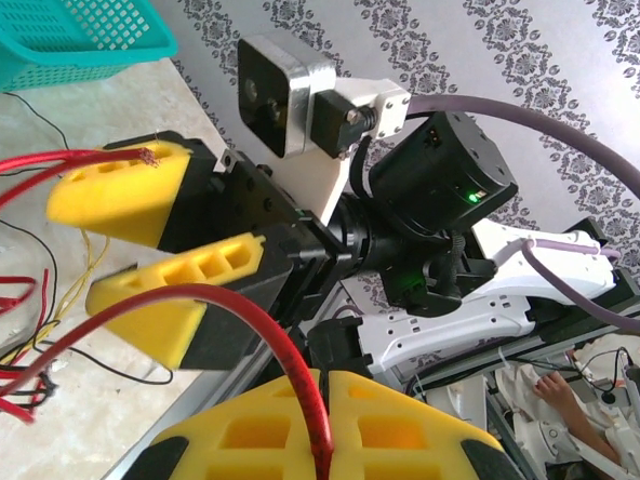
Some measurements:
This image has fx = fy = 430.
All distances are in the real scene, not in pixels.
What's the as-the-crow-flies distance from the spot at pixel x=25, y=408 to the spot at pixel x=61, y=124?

roughly 31.6 cm

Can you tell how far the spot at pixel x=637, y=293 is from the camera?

roughly 39.7 cm

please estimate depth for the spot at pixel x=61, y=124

roughly 48.9 cm

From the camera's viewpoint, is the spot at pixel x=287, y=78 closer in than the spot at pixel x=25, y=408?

yes

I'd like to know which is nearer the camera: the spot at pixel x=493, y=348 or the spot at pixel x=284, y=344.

the spot at pixel x=284, y=344

